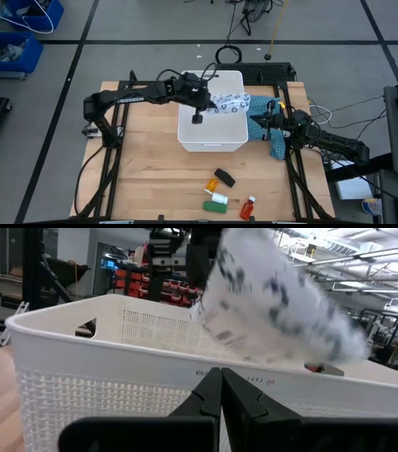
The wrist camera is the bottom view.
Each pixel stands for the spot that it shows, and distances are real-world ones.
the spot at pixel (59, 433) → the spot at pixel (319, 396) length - 18.5 cm
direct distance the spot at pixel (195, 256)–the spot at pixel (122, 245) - 480.5 cm
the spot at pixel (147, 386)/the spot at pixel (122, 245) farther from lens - the spot at pixel (122, 245)
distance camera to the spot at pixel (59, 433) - 12.8 cm
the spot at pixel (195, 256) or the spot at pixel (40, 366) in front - the spot at pixel (40, 366)
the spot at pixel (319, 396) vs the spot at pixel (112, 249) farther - the spot at pixel (112, 249)
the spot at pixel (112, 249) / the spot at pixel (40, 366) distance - 504.3 cm
